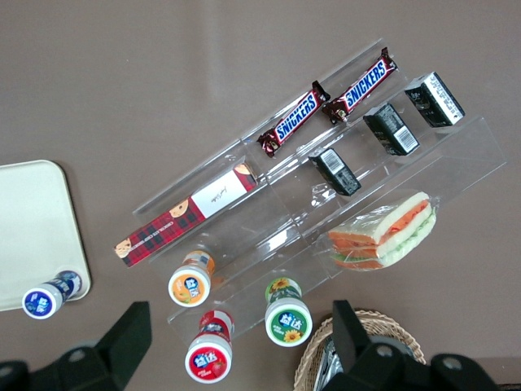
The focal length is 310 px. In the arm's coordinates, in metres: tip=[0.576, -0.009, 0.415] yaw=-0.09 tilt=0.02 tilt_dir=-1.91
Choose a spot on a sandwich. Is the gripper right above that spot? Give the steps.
Sandwich: pixel (375, 239)
Where the gripper would land: (260, 192)
Gap right in the picture ~ 0.125 m
Gap up in the picture ~ -0.021 m
Picture right, in the arm's axes = (cos(yaw), sin(yaw)) = (cos(-0.09), sin(-0.09)) = (0.996, -0.090)
Picture up, in the arm's axes = (-sin(yaw), cos(yaw)) = (0.090, 0.996)
Move = gap right * picture right + gap up * picture up = 0.125 * (0.996, -0.090) + (-0.021) * (0.090, 0.996) = (0.123, -0.032) m
Goal = tip + move = (0.576, -0.009) + (0.123, -0.032) = (0.699, -0.041) m
Distance to move = sqrt(0.123**2 + (-0.032)**2) = 0.127 m
Lined up (within 0.02 m)? 0.127 >= 0.02, so no
